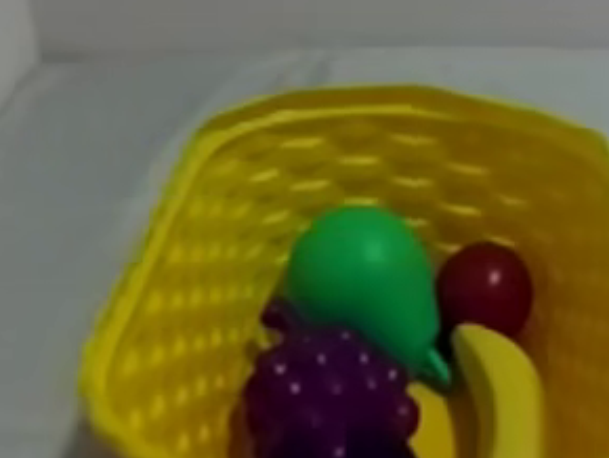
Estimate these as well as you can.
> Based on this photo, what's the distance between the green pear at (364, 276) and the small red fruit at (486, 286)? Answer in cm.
5.9 cm.
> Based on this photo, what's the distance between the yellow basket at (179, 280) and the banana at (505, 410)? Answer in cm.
14.6 cm.
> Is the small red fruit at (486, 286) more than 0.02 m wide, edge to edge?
Yep.
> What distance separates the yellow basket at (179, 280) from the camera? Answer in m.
0.339 m.
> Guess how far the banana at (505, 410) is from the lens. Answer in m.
0.326 m.
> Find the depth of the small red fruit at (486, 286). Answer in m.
0.376 m.
